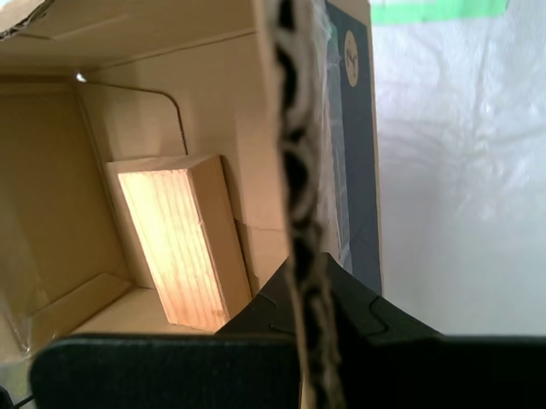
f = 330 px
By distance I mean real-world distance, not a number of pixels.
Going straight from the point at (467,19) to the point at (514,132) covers 3.2 inches.
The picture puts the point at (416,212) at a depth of 9.4 inches.
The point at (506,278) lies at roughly 8.7 inches from the camera.
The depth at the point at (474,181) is 8.8 inches.
